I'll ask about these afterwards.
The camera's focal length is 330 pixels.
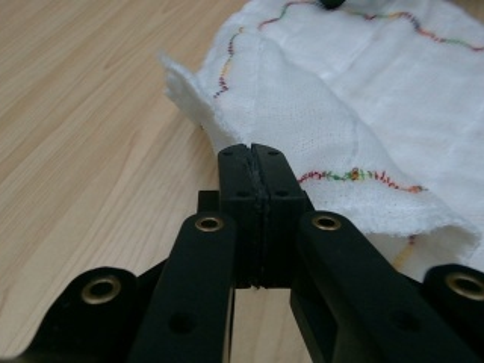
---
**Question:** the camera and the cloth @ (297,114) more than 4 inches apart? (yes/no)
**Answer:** Yes.

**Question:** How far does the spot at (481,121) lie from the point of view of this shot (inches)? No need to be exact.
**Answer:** 8 inches.

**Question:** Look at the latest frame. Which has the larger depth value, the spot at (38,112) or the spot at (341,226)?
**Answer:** The spot at (38,112).

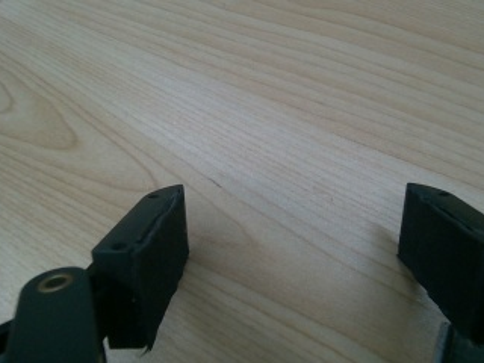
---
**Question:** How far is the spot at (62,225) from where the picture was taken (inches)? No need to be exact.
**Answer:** 5 inches.

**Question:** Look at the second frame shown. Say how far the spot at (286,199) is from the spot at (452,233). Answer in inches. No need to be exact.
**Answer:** 2 inches.

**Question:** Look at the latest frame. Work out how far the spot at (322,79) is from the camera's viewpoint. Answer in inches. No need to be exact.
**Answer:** 6 inches.

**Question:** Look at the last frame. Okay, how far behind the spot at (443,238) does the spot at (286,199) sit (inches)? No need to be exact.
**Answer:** 2 inches.

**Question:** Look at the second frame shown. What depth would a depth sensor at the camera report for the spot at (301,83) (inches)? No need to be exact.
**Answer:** 6 inches.

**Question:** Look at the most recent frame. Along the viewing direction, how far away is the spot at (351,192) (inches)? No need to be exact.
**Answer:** 4 inches.

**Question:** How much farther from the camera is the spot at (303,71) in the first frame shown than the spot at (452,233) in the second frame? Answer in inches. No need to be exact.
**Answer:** 6 inches.

